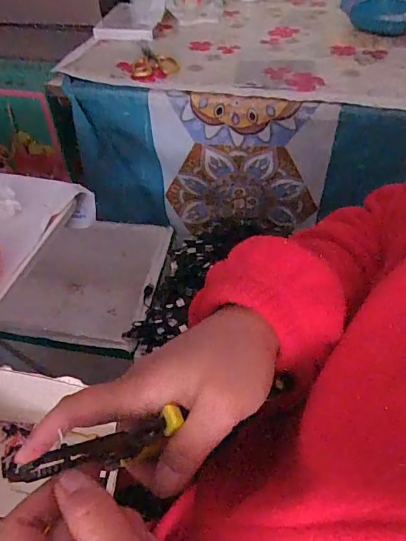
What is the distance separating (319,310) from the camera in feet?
0.82

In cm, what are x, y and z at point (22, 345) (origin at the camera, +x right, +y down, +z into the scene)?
(-34.2, 14.2, 81.0)

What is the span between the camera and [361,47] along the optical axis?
0.84 m

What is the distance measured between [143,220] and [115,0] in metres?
0.52

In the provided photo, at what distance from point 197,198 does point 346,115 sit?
32.5 centimetres

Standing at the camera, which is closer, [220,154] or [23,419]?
[23,419]

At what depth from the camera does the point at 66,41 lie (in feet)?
3.37

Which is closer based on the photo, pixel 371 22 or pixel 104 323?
pixel 371 22

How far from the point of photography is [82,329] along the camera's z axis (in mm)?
1106

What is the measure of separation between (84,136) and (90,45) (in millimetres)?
188

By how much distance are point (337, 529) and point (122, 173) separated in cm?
84.2

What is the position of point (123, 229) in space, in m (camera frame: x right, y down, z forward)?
(-0.184, -0.095, 1.014)

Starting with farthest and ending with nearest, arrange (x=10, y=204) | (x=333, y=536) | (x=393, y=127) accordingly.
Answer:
1. (x=393, y=127)
2. (x=10, y=204)
3. (x=333, y=536)

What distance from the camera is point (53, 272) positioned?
1076 millimetres

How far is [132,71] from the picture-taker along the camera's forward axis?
81.8 cm

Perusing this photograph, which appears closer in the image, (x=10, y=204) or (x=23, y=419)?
(x=23, y=419)

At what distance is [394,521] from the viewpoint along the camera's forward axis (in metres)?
0.16

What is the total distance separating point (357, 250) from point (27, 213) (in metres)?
0.42

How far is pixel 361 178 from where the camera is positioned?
2.664 feet

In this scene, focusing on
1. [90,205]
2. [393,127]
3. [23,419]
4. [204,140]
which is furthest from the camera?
[204,140]

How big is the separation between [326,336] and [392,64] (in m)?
0.73

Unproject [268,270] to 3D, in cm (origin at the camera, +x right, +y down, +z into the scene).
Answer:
(3.8, 0.0, 25.5)

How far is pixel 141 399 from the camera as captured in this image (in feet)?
0.72
